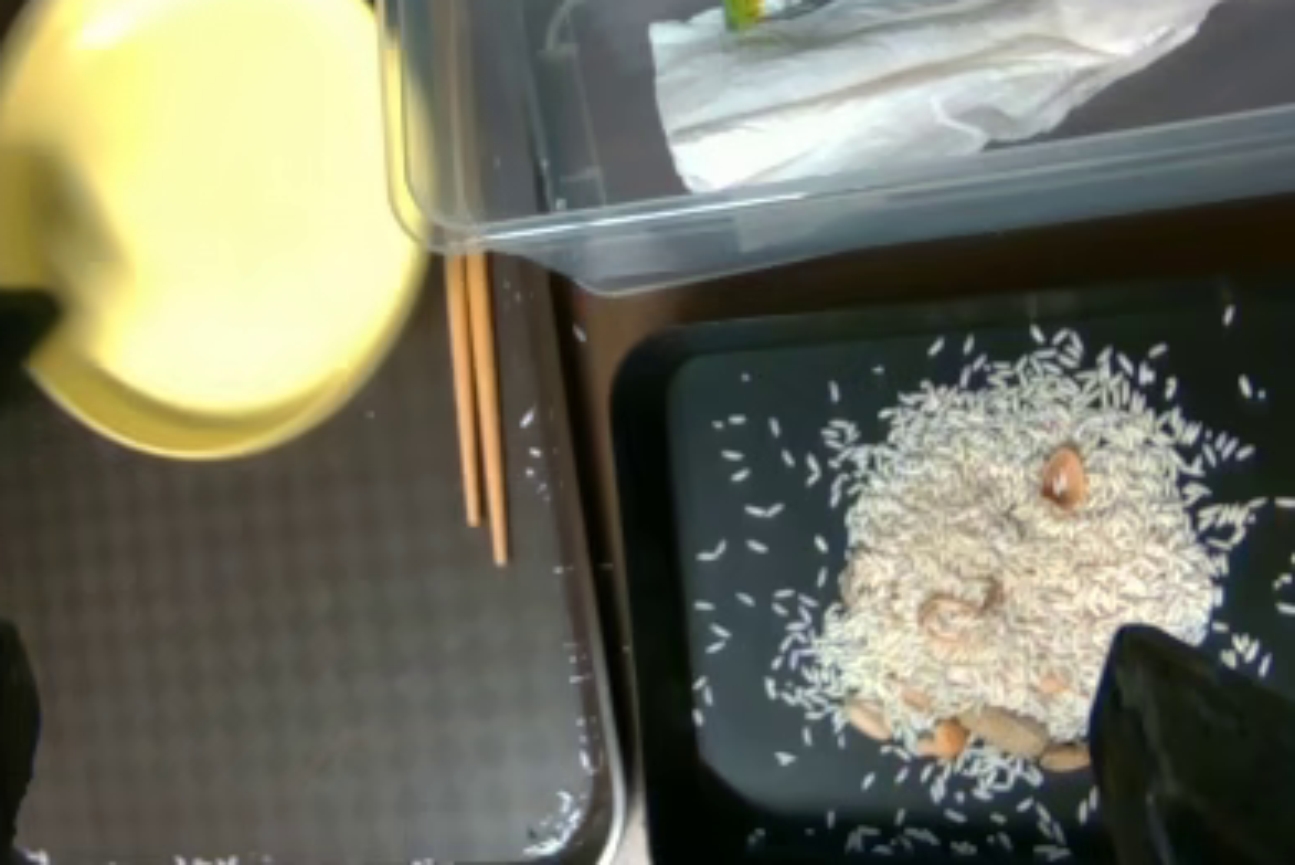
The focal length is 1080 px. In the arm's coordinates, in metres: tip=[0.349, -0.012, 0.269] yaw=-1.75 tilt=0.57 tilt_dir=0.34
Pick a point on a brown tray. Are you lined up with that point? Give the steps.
Brown tray: at (329, 747)
Spot straight below the gripper: (805, 478)
Gap right in the picture ≈ -0.176 m
Gap up in the picture ≈ -0.106 m
Picture right, in the arm's axes = (cos(yaw), sin(yaw)) = (cos(-1.75), sin(-1.75)) = (-0.178, -0.984)
Picture up, in the arm's axes = (-sin(yaw), cos(yaw)) = (0.984, -0.178)
Move = gap right × picture right + gap up × picture up = -0.176 × (-0.178, -0.984) + (-0.106) × (0.984, -0.178) = (-0.073, 0.192) m
Goal = tip + move = (0.349, -0.012) + (-0.073, 0.192) = (0.276, 0.180) m
Length of the move = √((-0.073)² + 0.192²) = 0.205 m
Lined up (within 0.02 m)? 0.205 ≥ 0.02, so no
